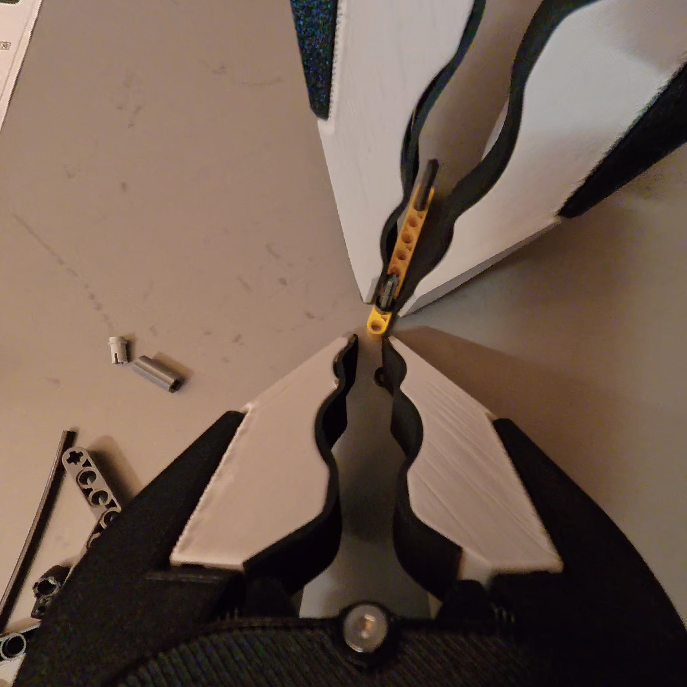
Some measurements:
[request] Tell me how far into the scene pixel (662, 442) sits, measured from the camera.
A. 434 millimeters
B. 247 millimeters
C. 140 millimeters
[reply] C
[request] What is the depth value of pixel (440, 132)?
A. 410 millimeters
B. 1942 millimeters
C. 892 millimeters
D. 188 millimeters
[reply] D
[request] At what distance from the camera does pixel (147, 489) appear?
A. 48 millimeters
B. 30 millimeters
C. 77 millimeters
D. 19 millimeters
[reply] C
[request] What is the direct line distance between pixel (533, 355) and pixel (294, 497)?
A. 61 millimeters
B. 121 millimeters
C. 239 millimeters
[reply] B
